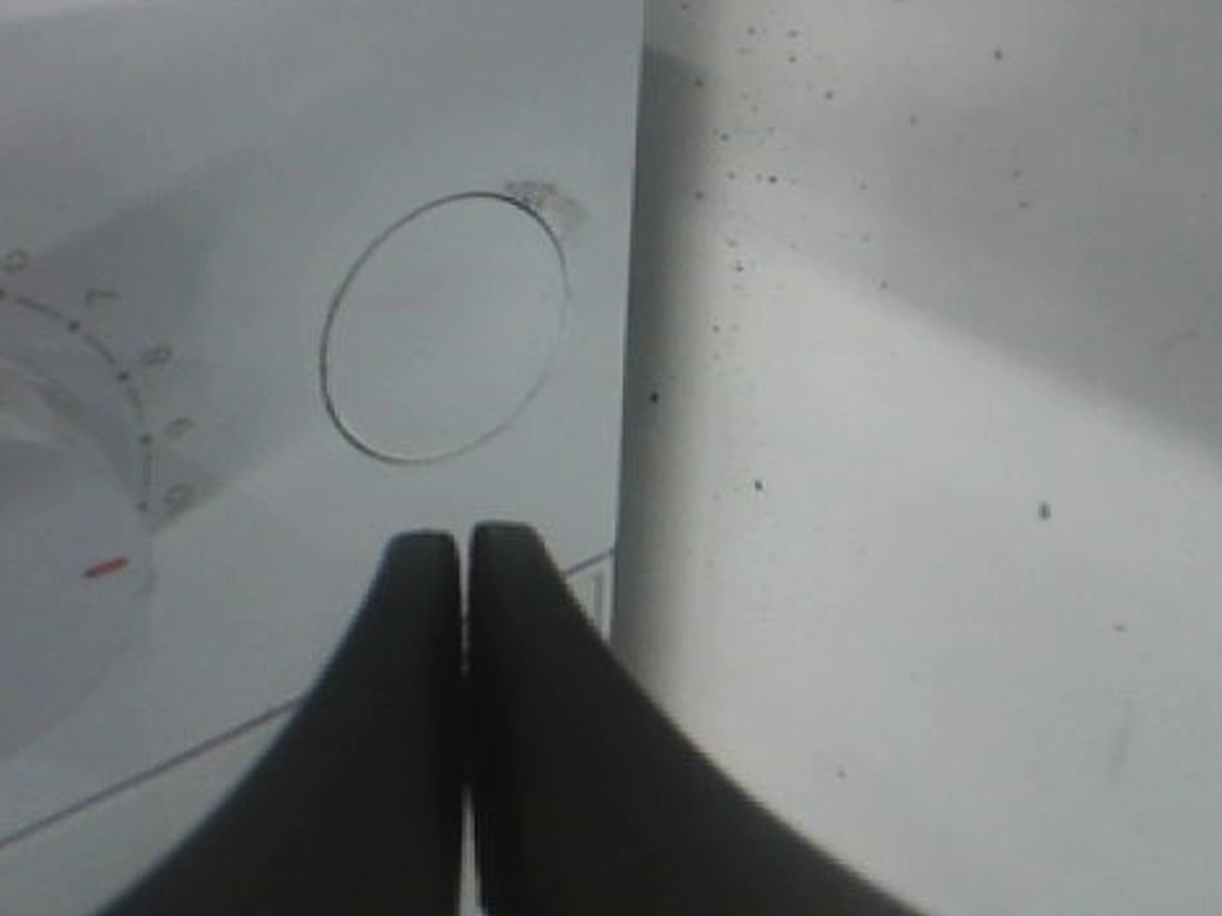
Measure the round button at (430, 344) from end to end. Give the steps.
Real size: about 3.3 cm
Endpoints: (341, 434), (548, 227)
Apparent size = sqrt((548 - 341)^2 + (434 - 227)^2) = 293 px
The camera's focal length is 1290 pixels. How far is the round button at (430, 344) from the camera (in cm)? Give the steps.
Distance = focal length * real size / apparent size = 1290 * 3.3 / 293 = 14.5 cm
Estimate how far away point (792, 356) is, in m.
0.162
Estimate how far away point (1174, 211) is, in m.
0.117
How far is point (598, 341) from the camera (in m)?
0.160
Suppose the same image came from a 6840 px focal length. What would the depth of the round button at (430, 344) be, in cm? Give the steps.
Distance = focal length * real size / apparent size = 6840 * 3.3 / 293 = 77.0 cm
